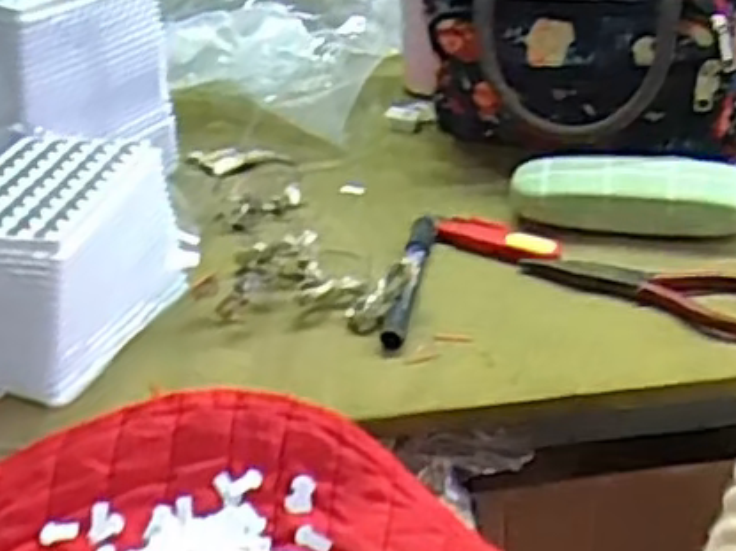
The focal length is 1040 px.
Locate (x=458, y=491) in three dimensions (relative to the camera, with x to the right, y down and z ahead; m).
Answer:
(0.048, 0.114, 0.558)

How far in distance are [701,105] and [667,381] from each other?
246mm

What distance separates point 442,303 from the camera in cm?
62.4

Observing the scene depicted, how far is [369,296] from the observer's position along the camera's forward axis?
61.1 centimetres

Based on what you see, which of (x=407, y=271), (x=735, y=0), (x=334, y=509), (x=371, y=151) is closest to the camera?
(x=334, y=509)

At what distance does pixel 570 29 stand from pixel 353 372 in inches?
12.22

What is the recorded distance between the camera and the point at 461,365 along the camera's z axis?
577 millimetres

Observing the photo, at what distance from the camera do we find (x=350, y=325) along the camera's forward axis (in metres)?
0.610

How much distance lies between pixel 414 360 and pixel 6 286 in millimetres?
223

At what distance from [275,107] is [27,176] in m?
0.309

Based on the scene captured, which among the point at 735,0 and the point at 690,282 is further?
the point at 735,0

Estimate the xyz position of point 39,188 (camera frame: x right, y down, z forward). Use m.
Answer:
(-0.184, -0.049, 0.579)

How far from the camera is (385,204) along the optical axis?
74.5 cm

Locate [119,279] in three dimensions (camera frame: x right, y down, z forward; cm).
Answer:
(-13.9, 0.2, 58.2)

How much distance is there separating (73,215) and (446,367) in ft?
0.713

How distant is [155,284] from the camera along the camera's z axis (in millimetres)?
613

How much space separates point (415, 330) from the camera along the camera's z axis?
600mm

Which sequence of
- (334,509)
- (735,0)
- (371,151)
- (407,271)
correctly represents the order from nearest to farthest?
1. (334,509)
2. (407,271)
3. (735,0)
4. (371,151)

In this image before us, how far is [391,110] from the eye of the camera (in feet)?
2.791

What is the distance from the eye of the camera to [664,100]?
27.96 inches

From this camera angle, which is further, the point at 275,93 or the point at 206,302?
the point at 275,93

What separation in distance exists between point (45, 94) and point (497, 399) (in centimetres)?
38.7

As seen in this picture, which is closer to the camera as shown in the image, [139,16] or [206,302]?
[206,302]
